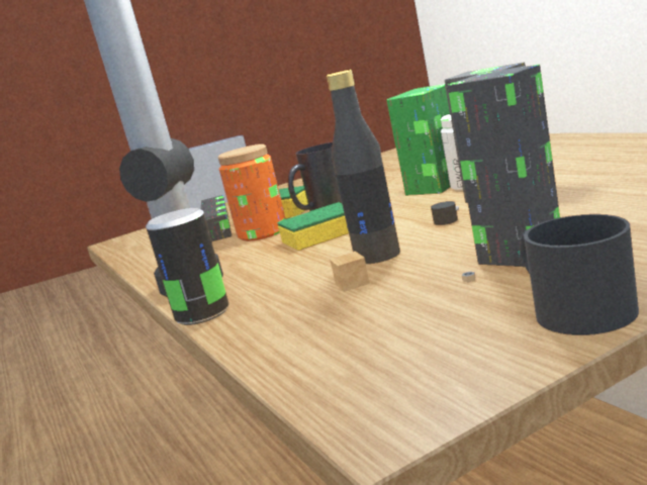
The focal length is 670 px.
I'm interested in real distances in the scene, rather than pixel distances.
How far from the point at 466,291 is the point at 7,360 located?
7.994 ft

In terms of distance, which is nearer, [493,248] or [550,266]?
[550,266]

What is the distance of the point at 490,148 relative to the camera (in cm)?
67.9

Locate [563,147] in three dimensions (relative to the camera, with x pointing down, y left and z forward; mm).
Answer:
(-174, -438, 1219)

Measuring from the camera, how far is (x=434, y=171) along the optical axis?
1081 millimetres

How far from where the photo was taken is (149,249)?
3.863 ft

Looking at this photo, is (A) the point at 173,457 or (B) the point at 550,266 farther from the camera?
(A) the point at 173,457

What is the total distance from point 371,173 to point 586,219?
28.2 cm

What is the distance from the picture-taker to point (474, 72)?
94.6cm

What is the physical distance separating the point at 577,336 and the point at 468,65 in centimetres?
110.1

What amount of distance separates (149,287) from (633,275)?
64.4 centimetres

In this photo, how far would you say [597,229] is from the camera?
22.73 inches

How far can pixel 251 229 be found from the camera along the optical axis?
1.054 metres

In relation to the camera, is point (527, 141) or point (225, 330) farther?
point (225, 330)

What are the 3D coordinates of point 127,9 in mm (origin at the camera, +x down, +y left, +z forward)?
(-279, 234, 801)

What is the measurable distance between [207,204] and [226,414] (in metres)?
0.789

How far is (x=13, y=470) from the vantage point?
178.5cm

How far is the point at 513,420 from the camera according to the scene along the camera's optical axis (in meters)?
0.463

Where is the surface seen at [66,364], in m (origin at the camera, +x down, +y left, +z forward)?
(0.446, 0.942, 2.449)

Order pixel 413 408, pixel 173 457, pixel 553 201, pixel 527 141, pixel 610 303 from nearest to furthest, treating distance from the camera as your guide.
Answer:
pixel 413 408 → pixel 610 303 → pixel 527 141 → pixel 553 201 → pixel 173 457

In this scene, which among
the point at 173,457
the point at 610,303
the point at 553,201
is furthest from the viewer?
the point at 173,457

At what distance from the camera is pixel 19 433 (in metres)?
1.985

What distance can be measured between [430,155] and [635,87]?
1.339 feet
